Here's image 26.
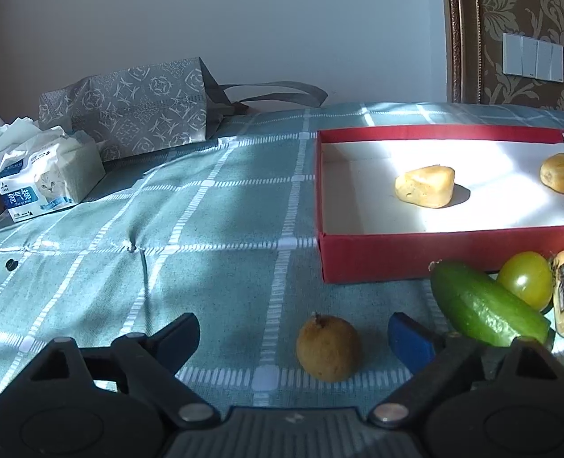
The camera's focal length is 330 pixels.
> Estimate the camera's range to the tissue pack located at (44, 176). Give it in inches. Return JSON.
{"result_in": 12.5}
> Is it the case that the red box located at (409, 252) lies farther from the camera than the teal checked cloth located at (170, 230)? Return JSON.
{"result": false}
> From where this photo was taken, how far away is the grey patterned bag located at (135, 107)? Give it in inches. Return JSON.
{"result_in": 16.4}
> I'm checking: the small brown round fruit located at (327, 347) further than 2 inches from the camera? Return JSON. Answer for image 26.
{"result": true}
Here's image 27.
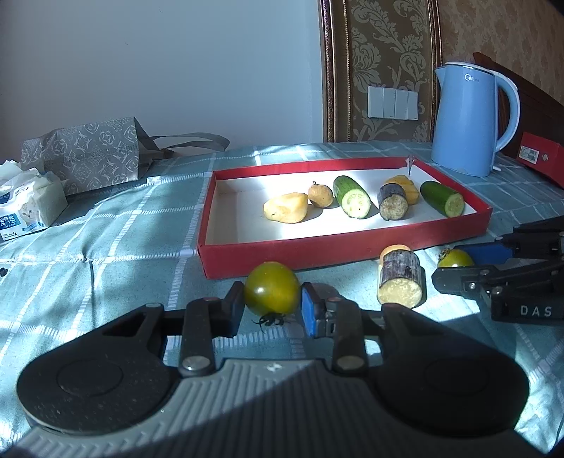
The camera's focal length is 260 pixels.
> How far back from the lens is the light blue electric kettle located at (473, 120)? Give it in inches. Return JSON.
{"result_in": 14.9}
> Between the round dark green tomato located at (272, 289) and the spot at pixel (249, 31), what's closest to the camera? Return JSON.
{"result": "round dark green tomato located at (272, 289)"}
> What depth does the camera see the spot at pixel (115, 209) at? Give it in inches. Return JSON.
{"result_in": 13.5}
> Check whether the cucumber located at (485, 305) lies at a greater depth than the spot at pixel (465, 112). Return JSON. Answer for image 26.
{"result": false}
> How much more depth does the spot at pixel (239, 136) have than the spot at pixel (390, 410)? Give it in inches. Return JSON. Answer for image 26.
{"result_in": 14.6}
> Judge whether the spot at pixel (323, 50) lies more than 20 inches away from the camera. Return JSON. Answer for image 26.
{"result": true}
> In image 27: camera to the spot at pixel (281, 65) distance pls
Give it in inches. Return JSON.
{"result_in": 24.4}
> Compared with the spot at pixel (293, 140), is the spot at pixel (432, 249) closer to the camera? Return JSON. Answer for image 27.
{"result": true}
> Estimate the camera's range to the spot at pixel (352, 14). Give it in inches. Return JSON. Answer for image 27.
{"result_in": 19.8}
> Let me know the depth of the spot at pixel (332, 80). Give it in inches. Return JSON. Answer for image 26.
{"result_in": 25.3}
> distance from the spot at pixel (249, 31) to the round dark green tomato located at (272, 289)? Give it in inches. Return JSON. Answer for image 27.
{"result_in": 27.5}
